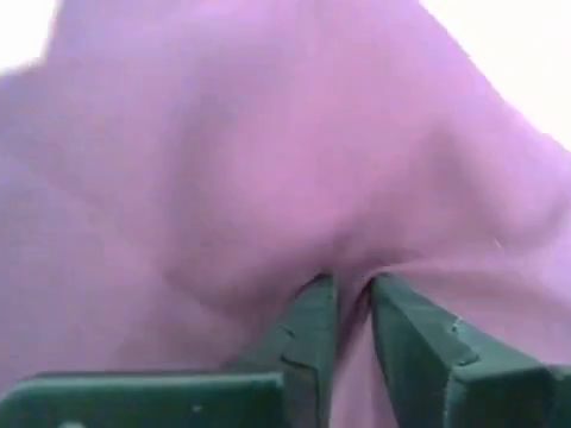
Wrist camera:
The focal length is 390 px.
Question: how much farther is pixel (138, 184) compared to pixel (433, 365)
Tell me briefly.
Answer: The gap is 5.8cm.

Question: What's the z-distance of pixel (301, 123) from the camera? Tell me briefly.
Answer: Estimated at 12.6cm.

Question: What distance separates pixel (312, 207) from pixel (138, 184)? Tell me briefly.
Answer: It comes to 5.2cm.

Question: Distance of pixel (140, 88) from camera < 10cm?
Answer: Nope

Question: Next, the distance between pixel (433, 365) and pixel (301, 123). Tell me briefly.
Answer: Straight line: 8.7cm.

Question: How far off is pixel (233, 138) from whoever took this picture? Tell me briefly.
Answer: The depth is 12.1cm.

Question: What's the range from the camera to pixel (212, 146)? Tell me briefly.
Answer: That's 12.0cm.

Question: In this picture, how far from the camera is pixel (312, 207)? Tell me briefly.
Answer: About 11.9cm.

